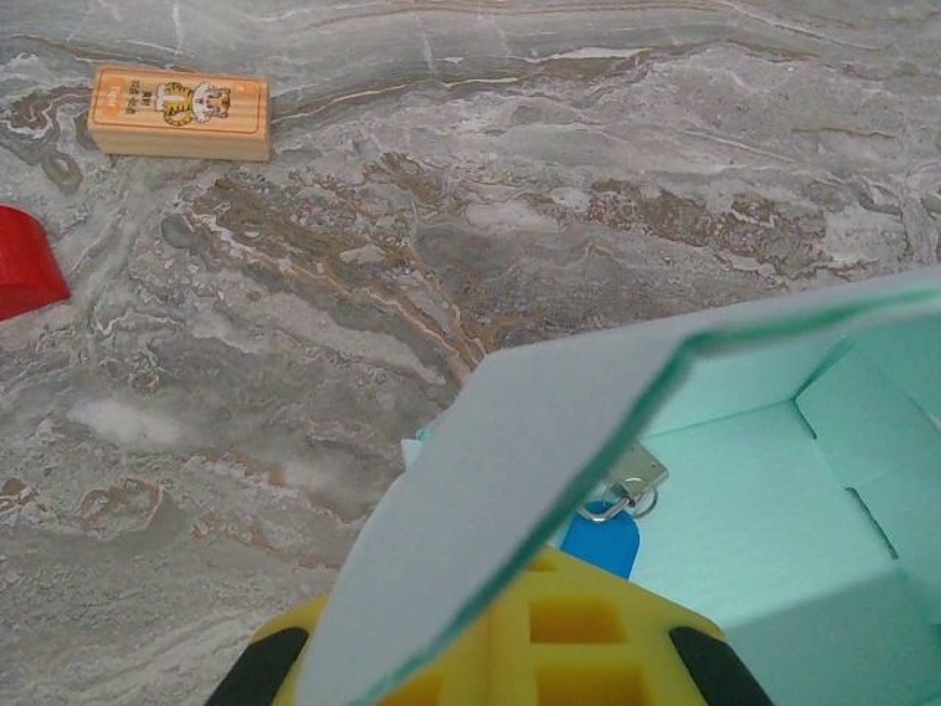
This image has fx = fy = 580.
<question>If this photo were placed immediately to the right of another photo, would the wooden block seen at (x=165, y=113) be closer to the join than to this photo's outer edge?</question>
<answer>yes</answer>
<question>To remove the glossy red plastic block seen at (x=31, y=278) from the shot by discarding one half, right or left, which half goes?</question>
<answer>left</answer>
